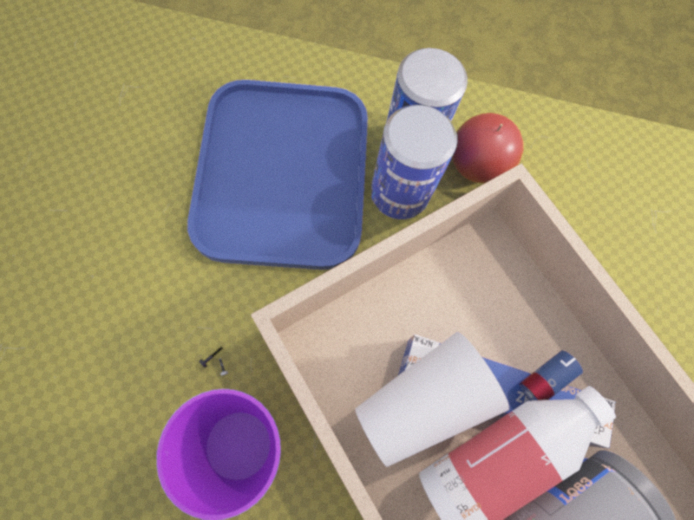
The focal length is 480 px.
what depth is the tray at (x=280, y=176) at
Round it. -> Roughly 54 centimeters
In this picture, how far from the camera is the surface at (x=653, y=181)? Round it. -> Roughly 57 centimeters
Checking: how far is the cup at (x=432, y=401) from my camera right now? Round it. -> Roughly 38 centimeters
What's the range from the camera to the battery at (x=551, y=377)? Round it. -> Roughly 42 centimeters
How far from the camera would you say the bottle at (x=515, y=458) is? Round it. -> Roughly 37 centimeters
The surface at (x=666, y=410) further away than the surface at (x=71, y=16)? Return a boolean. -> False
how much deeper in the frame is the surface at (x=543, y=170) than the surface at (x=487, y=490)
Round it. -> Roughly 19 centimeters
